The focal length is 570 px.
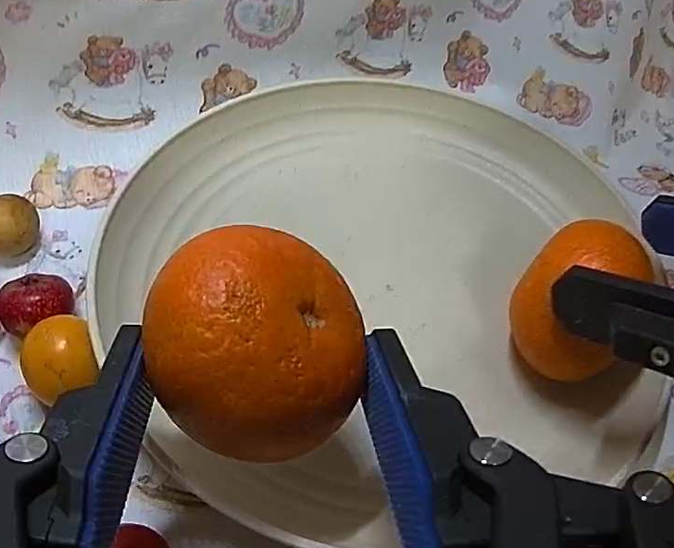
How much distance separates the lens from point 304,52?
0.822ft

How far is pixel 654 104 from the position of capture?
357mm

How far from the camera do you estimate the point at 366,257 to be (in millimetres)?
206

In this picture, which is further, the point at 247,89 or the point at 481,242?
the point at 247,89

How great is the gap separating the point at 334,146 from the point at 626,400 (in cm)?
15.3

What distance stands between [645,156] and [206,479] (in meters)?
0.328

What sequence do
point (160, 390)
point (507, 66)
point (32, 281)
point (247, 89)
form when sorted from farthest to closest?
1. point (507, 66)
2. point (247, 89)
3. point (32, 281)
4. point (160, 390)

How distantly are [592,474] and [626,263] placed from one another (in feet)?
0.199

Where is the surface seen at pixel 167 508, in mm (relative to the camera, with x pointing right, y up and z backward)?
(-45, -68, -147)

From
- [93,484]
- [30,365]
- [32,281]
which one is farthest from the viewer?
[32,281]

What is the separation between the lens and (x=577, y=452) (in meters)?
0.158

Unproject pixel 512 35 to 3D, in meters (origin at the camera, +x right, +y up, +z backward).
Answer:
(0.102, 0.128, -0.288)

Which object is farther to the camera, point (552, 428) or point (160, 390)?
point (552, 428)

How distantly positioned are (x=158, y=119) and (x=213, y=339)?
17.0cm

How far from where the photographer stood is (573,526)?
7.3 centimetres

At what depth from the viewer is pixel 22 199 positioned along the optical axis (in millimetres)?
189

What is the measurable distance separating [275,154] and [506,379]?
0.416ft

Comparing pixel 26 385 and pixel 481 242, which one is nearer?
pixel 26 385

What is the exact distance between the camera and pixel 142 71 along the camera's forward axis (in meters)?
0.222

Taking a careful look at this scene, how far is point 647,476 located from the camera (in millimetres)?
75

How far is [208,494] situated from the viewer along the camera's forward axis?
124 millimetres

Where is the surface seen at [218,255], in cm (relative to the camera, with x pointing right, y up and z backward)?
(-2.2, 0.3, -10.6)
